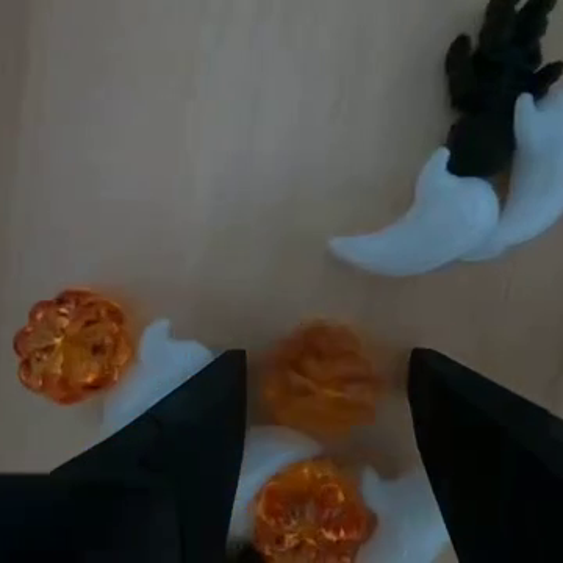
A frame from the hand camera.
Question: The orange pumpkin — how wide is it in reality in cm? Return JSON.
Answer: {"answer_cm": 2.6}

Question: What's the depth of the orange pumpkin in this frame in cm? Return JSON.
Answer: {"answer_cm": 10.5}

